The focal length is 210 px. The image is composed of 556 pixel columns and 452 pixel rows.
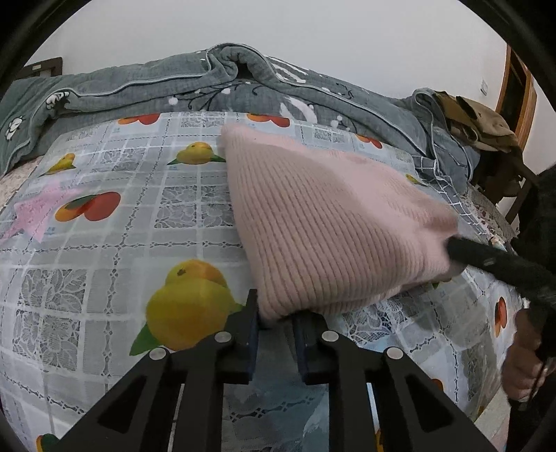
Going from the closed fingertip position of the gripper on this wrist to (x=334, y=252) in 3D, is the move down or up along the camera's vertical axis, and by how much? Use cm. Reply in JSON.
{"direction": "up", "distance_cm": 3.0}

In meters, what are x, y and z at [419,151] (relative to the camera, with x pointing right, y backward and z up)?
(0.437, -0.492, 0.273)

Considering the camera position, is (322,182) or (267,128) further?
(267,128)

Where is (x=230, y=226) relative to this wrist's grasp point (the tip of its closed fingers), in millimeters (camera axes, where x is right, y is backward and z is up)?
(-37, -46, 48)

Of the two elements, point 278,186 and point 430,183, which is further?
point 430,183

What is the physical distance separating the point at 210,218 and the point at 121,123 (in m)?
0.299

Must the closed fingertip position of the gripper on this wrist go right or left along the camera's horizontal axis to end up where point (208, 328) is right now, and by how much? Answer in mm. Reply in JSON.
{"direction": "left", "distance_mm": 37}

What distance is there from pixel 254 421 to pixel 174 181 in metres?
0.233

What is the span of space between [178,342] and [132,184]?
0.610 ft

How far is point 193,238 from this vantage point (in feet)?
0.513

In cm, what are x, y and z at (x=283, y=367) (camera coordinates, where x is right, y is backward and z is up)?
(0.5, -10.3, -6.9)

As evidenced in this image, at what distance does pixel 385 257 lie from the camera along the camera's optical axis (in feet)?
0.333

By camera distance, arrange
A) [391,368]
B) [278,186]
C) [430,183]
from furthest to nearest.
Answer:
[430,183]
[278,186]
[391,368]

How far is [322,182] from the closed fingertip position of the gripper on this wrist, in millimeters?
82

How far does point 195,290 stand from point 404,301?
15.8cm

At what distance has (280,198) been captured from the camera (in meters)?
0.126

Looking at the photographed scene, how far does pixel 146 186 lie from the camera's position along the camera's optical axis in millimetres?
198

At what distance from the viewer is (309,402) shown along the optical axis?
9.1cm

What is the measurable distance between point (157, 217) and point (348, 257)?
155 millimetres

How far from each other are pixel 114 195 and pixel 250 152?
0.487 ft

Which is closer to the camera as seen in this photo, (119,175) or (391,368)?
(391,368)

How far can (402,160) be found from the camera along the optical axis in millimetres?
459

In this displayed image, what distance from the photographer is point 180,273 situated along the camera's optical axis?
0.428 ft

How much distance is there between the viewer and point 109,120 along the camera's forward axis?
0.273 metres

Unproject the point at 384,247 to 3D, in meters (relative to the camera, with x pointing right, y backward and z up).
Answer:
(0.058, -0.103, -0.003)

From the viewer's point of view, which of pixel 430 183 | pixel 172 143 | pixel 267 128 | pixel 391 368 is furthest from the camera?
pixel 430 183

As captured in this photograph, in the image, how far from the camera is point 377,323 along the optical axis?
0.434 feet
